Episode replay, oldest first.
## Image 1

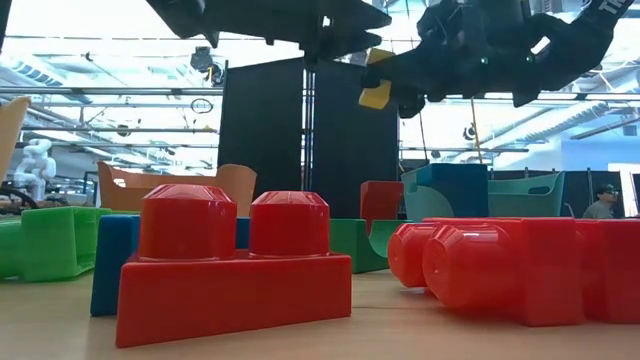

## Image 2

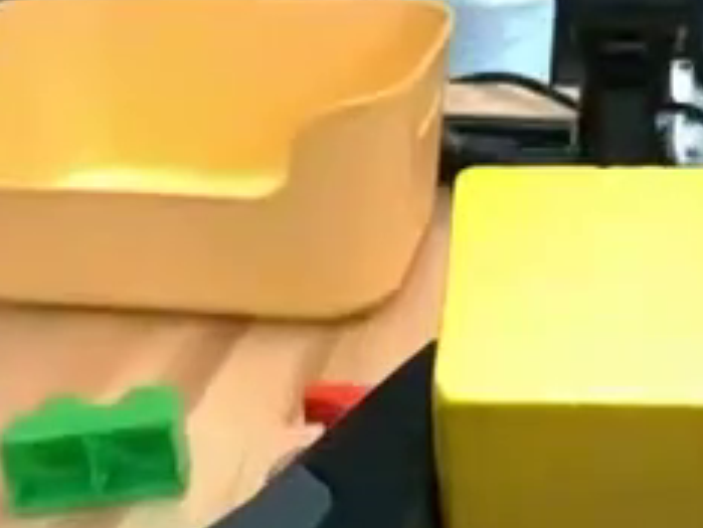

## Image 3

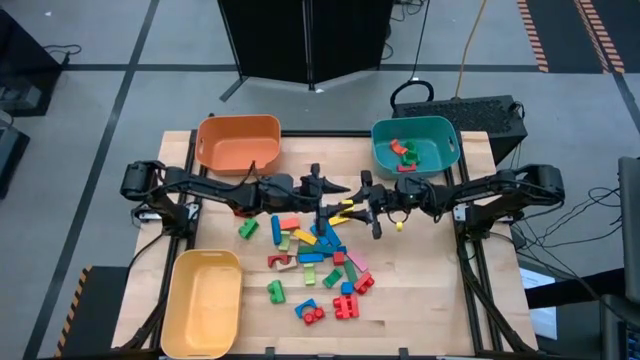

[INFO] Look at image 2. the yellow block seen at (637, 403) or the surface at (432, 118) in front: The yellow block seen at (637, 403).
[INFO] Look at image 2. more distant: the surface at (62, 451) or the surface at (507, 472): The surface at (62, 451).
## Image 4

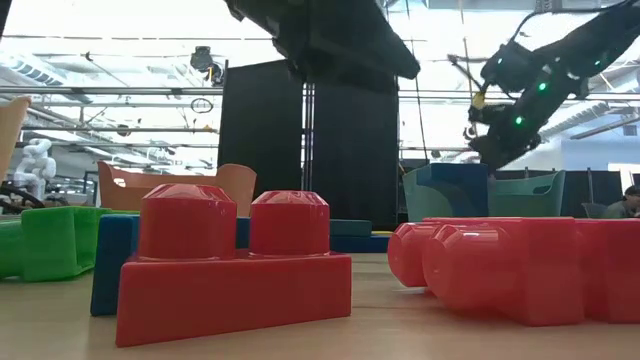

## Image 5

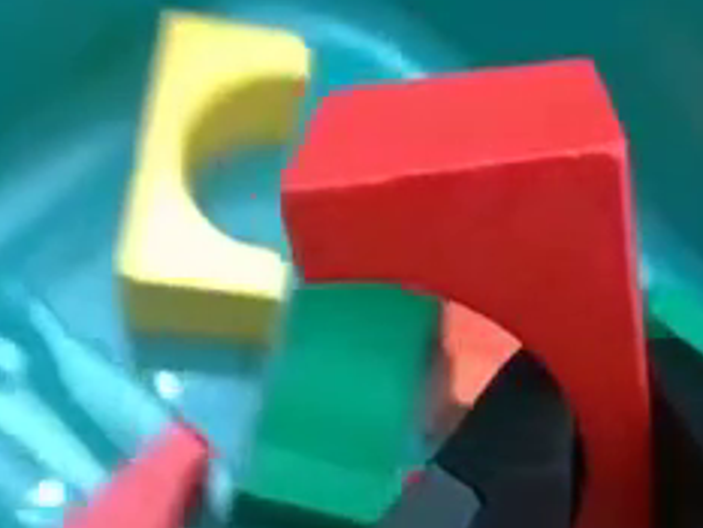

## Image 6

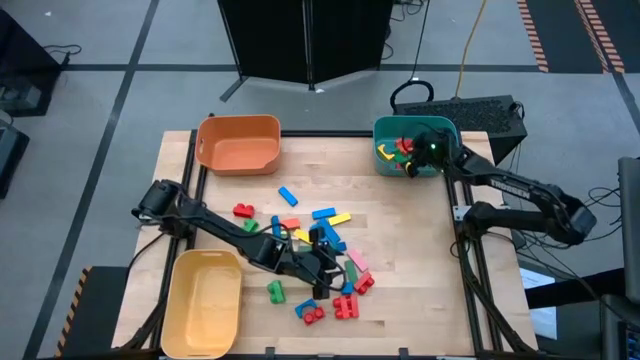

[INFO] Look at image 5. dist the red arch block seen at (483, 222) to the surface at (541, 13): 15.4 cm.
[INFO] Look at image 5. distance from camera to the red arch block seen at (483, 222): 8.2 cm.
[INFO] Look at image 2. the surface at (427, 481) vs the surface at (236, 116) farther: The surface at (236, 116).
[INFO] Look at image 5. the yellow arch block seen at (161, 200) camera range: 19.8 cm.
